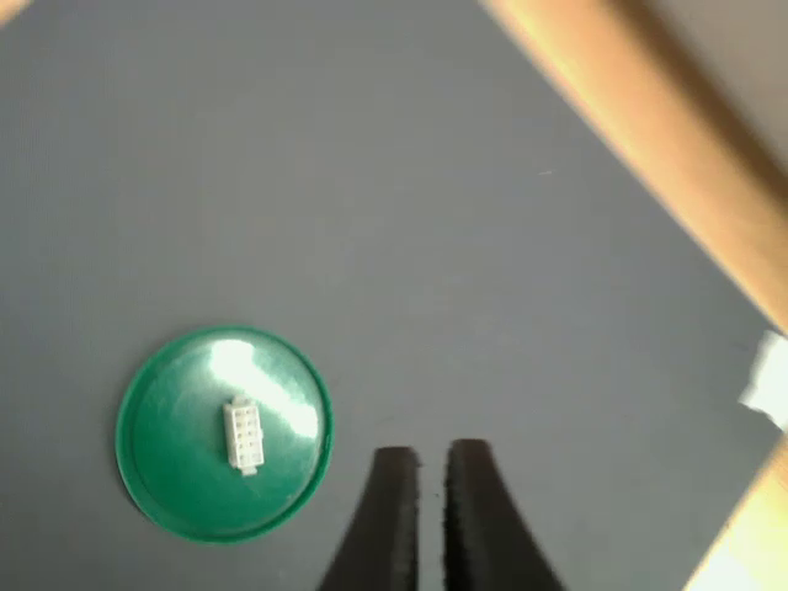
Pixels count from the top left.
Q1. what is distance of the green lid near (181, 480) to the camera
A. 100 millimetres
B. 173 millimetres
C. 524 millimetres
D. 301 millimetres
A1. D. 301 millimetres

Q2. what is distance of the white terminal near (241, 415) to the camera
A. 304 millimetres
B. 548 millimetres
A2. A. 304 millimetres

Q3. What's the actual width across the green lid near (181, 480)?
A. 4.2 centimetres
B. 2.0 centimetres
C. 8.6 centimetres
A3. C. 8.6 centimetres

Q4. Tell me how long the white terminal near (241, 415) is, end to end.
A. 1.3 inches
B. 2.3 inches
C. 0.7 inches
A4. A. 1.3 inches

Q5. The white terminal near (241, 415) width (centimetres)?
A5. 1.4 centimetres.

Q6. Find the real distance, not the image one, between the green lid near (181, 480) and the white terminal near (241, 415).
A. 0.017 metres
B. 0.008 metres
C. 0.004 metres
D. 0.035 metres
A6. D. 0.035 metres

